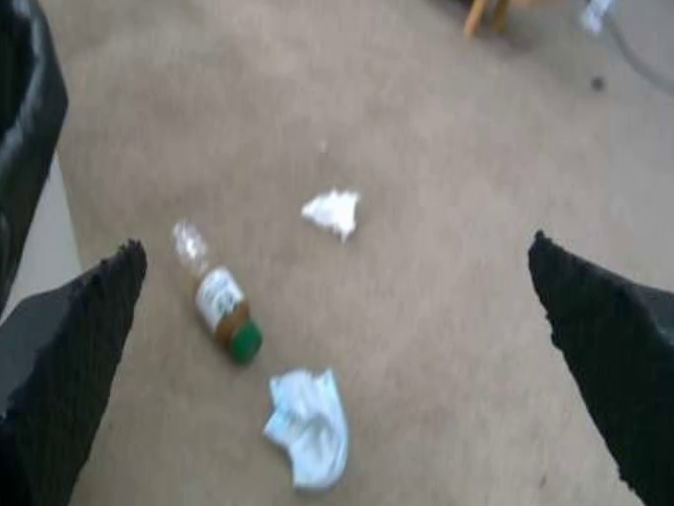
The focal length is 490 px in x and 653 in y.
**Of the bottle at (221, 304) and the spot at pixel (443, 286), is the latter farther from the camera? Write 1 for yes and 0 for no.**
1

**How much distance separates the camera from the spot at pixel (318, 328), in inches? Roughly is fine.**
26 in.

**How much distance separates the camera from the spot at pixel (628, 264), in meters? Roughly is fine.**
1.05 m.

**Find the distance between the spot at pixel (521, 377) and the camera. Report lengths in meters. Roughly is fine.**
0.74 m.

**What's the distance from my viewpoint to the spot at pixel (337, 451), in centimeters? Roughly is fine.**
55 cm.

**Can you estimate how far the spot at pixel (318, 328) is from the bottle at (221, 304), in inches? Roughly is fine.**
6 in.

